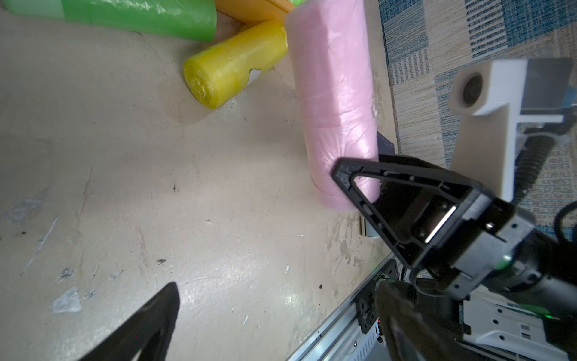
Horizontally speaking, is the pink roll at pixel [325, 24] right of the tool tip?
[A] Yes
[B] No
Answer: [A] Yes
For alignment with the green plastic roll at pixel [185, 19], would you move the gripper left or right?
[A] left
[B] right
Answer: [A] left
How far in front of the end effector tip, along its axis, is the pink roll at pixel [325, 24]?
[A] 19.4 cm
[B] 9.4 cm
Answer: [B] 9.4 cm
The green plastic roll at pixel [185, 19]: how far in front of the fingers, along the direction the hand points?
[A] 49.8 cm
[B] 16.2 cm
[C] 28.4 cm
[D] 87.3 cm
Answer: [B] 16.2 cm
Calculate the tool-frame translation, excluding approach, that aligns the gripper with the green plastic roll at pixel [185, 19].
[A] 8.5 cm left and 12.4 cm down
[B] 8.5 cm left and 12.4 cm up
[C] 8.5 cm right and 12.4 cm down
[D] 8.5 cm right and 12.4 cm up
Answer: [B] 8.5 cm left and 12.4 cm up
